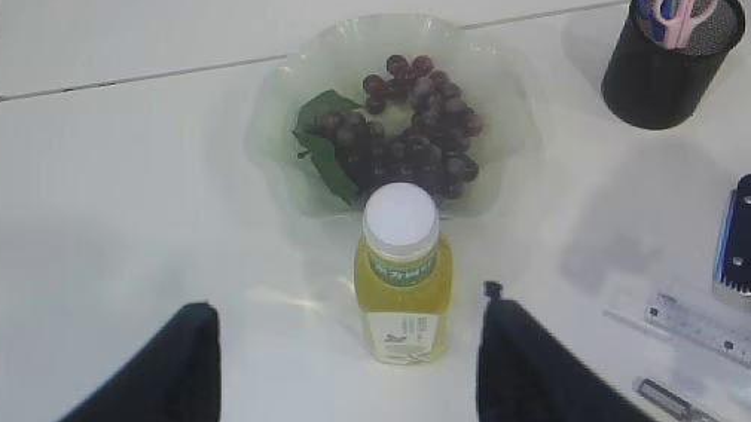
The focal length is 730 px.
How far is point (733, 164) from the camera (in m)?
0.608
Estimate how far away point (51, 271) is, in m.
0.622
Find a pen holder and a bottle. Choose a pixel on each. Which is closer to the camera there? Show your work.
Pen holder: pixel (653, 85), depth: about 58.6 cm
Bottle: pixel (402, 260), depth: about 39.4 cm
Compare the depths: 39.4 < 58.6
Answer: bottle
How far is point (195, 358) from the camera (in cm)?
10.0
